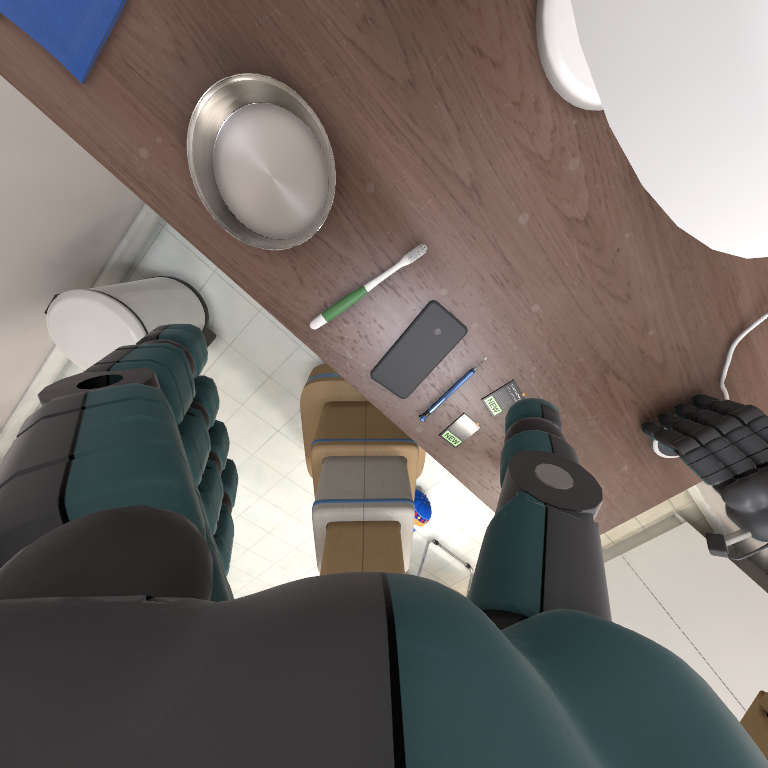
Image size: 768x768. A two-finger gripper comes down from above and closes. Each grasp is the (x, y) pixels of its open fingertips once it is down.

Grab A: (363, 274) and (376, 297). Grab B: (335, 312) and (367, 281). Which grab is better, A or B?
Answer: A

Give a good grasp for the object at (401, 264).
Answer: [[358, 276], [373, 298]]

